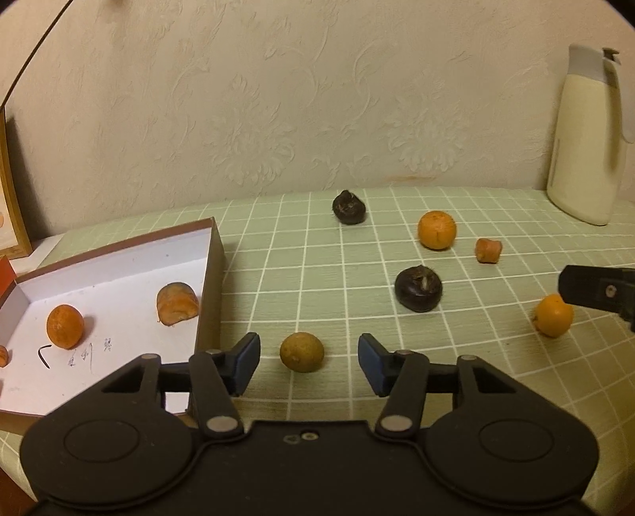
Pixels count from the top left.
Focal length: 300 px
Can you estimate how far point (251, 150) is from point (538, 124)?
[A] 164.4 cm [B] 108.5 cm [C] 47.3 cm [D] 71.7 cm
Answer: [C]
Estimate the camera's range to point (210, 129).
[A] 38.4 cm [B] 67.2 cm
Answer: [A]
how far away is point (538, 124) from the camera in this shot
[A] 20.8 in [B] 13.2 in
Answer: [B]
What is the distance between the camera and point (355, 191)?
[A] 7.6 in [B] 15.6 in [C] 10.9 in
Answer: [B]
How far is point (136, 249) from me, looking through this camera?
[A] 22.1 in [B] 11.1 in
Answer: [B]
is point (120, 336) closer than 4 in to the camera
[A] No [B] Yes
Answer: [A]
